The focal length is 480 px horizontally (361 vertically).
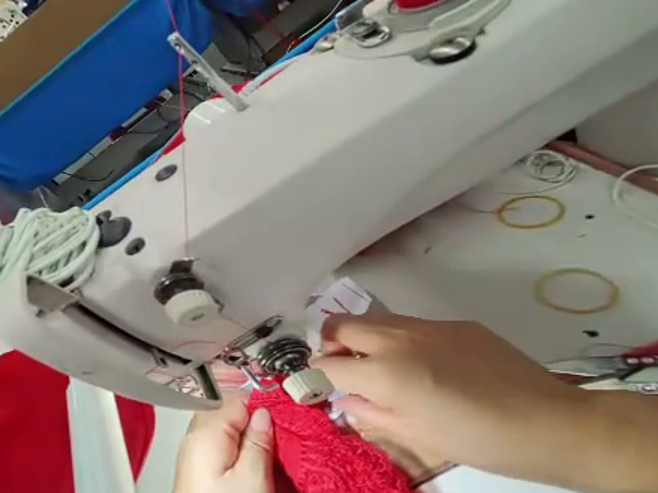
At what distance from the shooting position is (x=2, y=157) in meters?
1.223

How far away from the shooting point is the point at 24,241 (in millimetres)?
145

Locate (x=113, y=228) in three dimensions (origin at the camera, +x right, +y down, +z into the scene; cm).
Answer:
(-7.8, -0.9, 16.2)

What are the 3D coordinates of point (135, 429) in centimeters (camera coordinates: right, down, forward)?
(-14.0, 18.3, 33.8)

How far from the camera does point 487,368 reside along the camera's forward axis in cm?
24.9

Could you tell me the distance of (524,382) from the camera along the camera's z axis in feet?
0.809

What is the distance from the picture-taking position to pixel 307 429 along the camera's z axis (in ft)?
0.969

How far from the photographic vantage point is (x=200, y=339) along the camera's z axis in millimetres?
183

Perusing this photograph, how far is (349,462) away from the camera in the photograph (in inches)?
10.72

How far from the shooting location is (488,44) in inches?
6.19

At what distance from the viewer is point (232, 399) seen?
0.288 m
